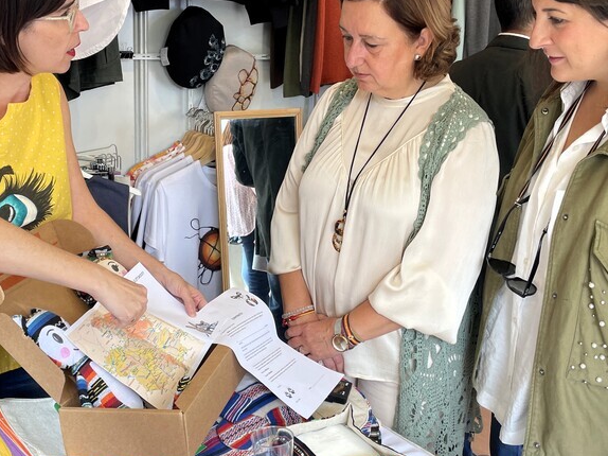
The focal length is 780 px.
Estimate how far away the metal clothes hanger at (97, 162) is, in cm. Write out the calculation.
Opposite edges: (80, 168), (121, 160)
Physical span ≈ 15.6 cm
Span in the image = √((121 − 80)² + (168 − 160)²) = 42 px
Distance from the camera = focal length × physical span / span in the image = 780 × 15.6 / 42 = 289.7 cm
